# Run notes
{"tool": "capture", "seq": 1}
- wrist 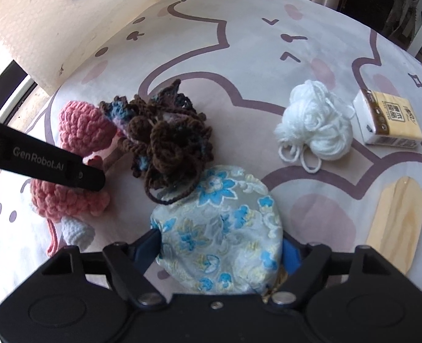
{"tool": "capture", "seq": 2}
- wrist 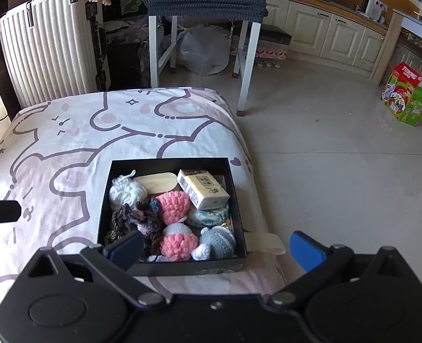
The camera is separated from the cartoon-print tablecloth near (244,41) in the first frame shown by 255 millimeters.
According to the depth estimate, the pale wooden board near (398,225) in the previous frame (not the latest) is 134 millimeters from the camera.
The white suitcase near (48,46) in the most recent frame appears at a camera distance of 502 millimeters.
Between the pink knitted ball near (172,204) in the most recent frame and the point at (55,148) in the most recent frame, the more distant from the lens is the point at (55,148) in the most recent frame.
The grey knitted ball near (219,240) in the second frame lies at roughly 303 millimeters from the camera.
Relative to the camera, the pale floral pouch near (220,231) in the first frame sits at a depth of 121 millimeters.
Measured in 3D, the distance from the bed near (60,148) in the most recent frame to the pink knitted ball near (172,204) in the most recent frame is 358 millimeters.
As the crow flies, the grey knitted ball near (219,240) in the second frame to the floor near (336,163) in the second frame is 658 millimeters.
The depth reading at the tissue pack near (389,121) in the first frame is 167 millimeters.
